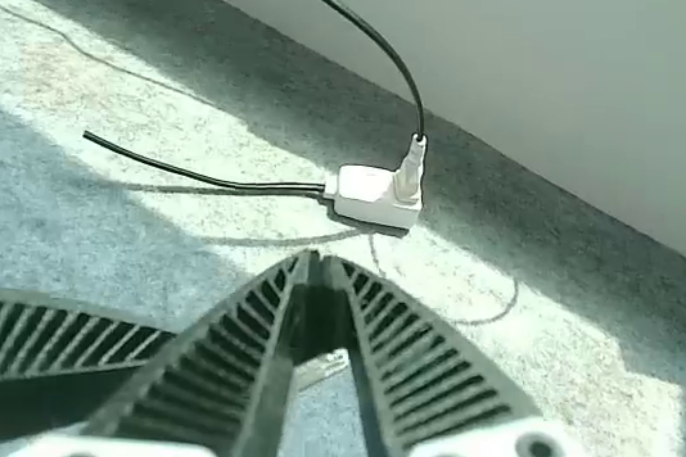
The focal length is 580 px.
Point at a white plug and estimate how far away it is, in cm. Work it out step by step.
Position in the image: (377, 195)
Edge pixels: (331, 176), (420, 182)
Size in pixels = √((420 − 331)² + (182 − 176)²) = 89 px
Physical size ≈ 5.4 cm
Depth = focal length × physical size ÷ size in pixels = 580 × 5.4 ÷ 89 = 35.2 cm
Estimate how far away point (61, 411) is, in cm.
10.6
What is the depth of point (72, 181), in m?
0.285
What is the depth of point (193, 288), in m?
0.263
